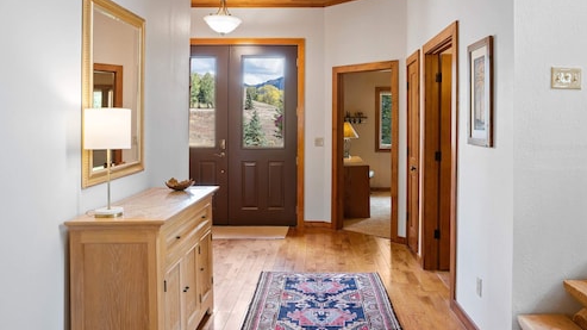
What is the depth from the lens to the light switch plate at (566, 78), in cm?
237.5
